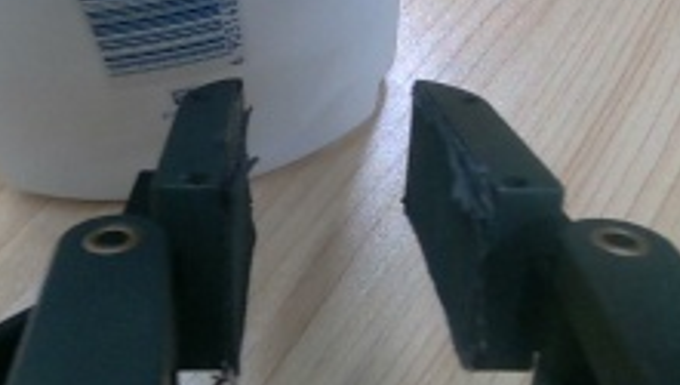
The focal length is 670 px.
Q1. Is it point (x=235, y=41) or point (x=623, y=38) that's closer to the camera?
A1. Point (x=235, y=41)

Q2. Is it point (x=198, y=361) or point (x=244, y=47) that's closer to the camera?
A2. Point (x=198, y=361)

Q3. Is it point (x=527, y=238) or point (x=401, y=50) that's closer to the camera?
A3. Point (x=527, y=238)

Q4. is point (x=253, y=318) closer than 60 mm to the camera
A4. No

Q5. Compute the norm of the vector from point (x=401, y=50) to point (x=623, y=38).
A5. Approximately 59 mm

